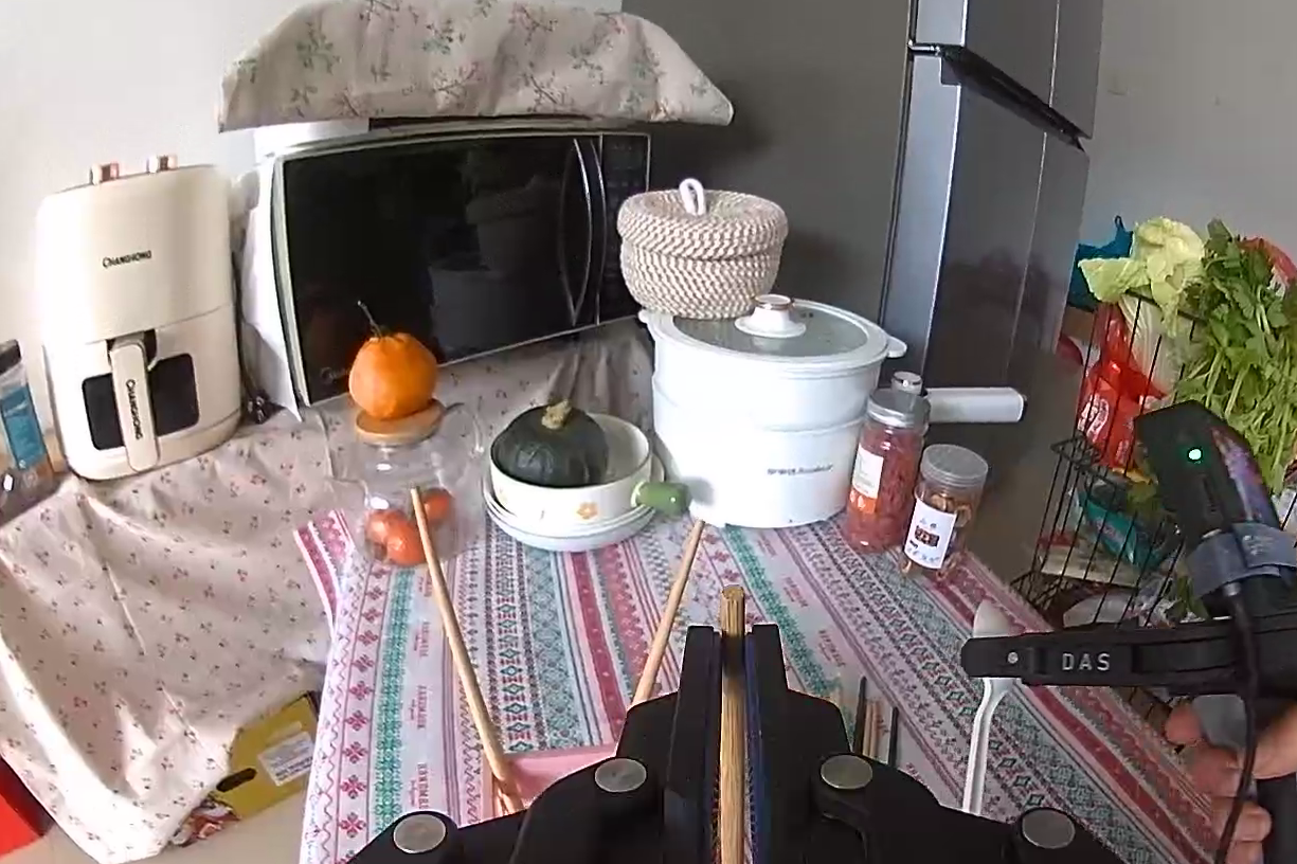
Q1. the white electric pot near 756,398, width
A1. 20.4 centimetres

Q2. Is the breadth of the green squash smaller than 6 centimetres? (yes/no)
A2. No

Q3. depth of the white electric pot near 756,398
A3. 56.1 centimetres

Q4. Judging from the image, how far is the white electric pot near 756,398 from the green squash near 551,446?
A4. 18.5 centimetres

